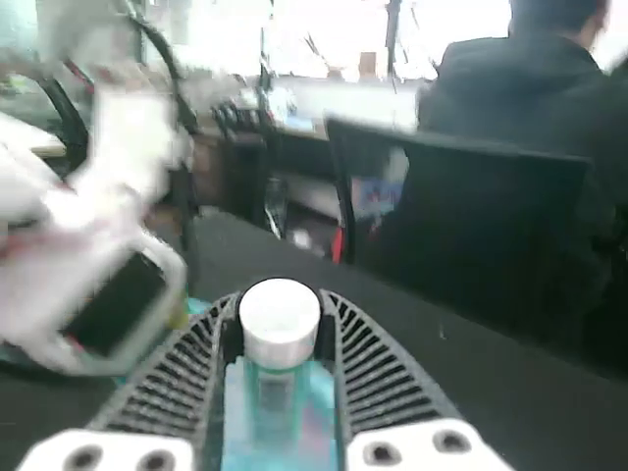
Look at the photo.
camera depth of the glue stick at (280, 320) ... 0.118 metres
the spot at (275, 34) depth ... 3.057 metres
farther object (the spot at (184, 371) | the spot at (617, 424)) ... the spot at (617, 424)
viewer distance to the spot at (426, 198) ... 0.702 metres
